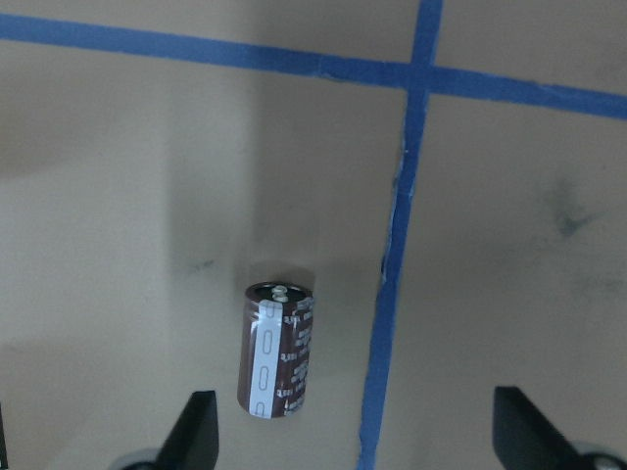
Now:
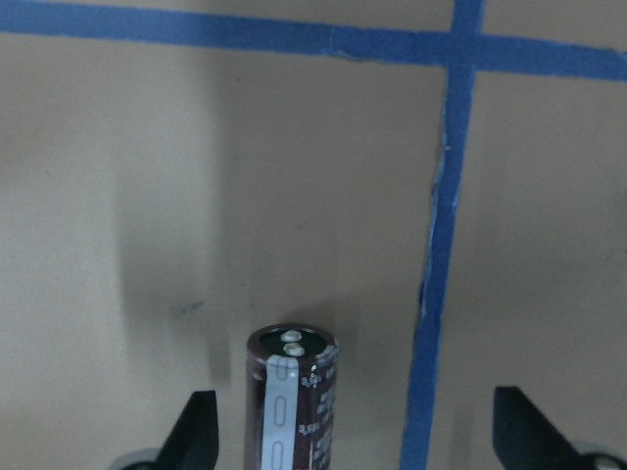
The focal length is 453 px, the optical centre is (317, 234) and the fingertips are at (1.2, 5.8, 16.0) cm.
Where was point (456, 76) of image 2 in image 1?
[413, 97]
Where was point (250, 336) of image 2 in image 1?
[248, 287]
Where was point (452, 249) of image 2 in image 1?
[407, 230]
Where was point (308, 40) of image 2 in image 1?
[302, 64]
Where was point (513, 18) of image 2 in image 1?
[458, 55]
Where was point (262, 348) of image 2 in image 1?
[256, 295]
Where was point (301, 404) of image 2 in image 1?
[283, 337]
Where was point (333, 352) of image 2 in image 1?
[310, 300]
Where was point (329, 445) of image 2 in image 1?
[305, 375]
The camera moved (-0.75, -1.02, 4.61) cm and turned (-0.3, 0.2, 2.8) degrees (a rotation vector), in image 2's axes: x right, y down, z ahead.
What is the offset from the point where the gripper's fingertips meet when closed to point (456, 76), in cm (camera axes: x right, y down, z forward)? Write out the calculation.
In image 1: (413, 97)
Lens distortion: small
Without the rotation = (413, 97) rotated by (0.3, -0.2, -2.8) degrees = (405, 90)
Disparity in x = 405 - 456 = -51 px
Pixels from centre = 405 - 317 = 88 px
Depth = (focal length * move right - pixels from centre * move ahead) / disparity = (453 * (-0.75) - 88 * 4.61) / (-51) = (-339.75 - 405.68) / (-51) = -745.43 / (-51) = 14.6 cm
Right of the camera = (x - centre x) * depth / focal length = (456 - 317) * 14.6 / 453 = 4.5 cm
Down from the camera = (y - centre y) * depth / focal length = (76 - 234) * 14.6 / 453 = -5.1 cm
From the fingertips = (right, down, depth) - fingertips = (4.5, -5.1, 14.6) - (1.2, 5.8, 16.0) = (3.3, -10.9, -1.4) cm
Is that point where the fingertips would close? no
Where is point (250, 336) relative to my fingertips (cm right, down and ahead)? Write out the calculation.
In image 1: (248, 287)
Lens distortion: small
Without the rotation = (248, 287) rotated by (0.3, -0.2, -2.8) degrees = (249, 288)
Disparity in y = 288 - 336 = -48 px
Pixels from centre = 288 - 234 = 54 px
Depth = (focal length * move down - pixels from centre * move ahead) / disparity = (453 * (-1.02) - 54 * 4.61) / (-48) = (-462.06 - 248.94) / (-48) = -711 / (-48) = 14.8 cm
Right of the camera = (x - centre x) * depth / focal length = (250 - 317) * 14.8 / 453 = -2.2 cm
Down from the camera = (y - centre y) * depth / focal length = (336 - 234) * 14.8 / 453 = 3.3 cm
From the fingertips = (right, down, depth) - fingertips = (-2.2, 3.3, 14.8) - (1.2, 5.8, 16.0) = (-3.4, -2.5, -1.2) cm
Is that point where the fingertips would close? no
